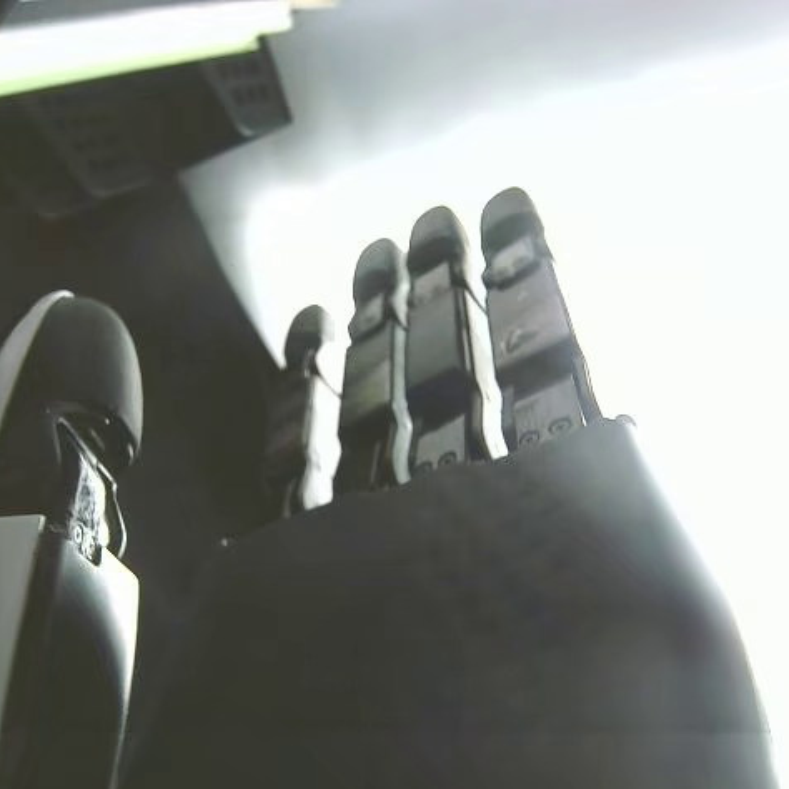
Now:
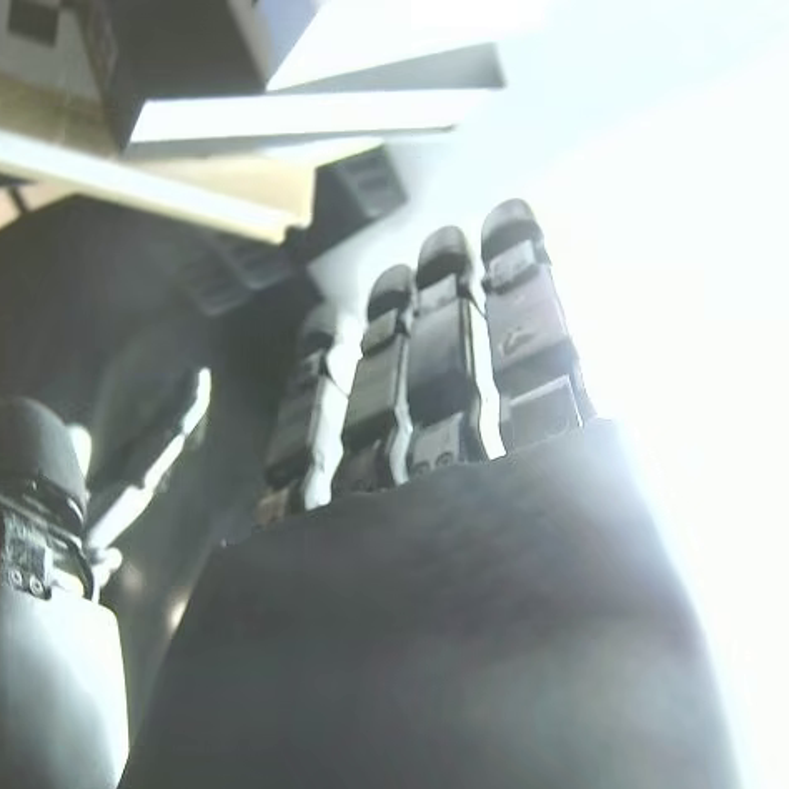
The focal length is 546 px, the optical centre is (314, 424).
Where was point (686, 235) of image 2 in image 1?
[567, 227]
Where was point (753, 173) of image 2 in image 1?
[643, 177]
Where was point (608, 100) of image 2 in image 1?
[518, 57]
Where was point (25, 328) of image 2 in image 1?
out of view
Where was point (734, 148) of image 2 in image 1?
[632, 145]
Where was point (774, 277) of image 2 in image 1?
[639, 287]
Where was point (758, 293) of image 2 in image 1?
[621, 300]
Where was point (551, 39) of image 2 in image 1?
out of view
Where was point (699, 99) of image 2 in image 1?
[609, 80]
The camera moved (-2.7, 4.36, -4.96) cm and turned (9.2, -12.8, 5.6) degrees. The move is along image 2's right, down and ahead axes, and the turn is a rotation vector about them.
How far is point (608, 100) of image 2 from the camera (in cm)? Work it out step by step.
Same point in image 1: (518, 57)
Lens distortion: small
Corrected for the turn = (518, 57) rotated by (-9.2, 12.8, -5.6) degrees = (609, 120)
Disparity in y = 120 - 100 = 20 px
Pixels from centre = 120 - 424 = -304 px
Depth = (focal length × move down - pixels from centre × move ahead) / disparity = (546 × 4.36 - (-304) × (-4.96)) / 20 = (2380.56 - 1507.84) / 20 = 872.72 / 20 = 43.6 cm
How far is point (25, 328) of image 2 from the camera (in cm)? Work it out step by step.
Same point in image 1: out of view, so can't triangulate
Estimated depth ≈ 104.7 cm
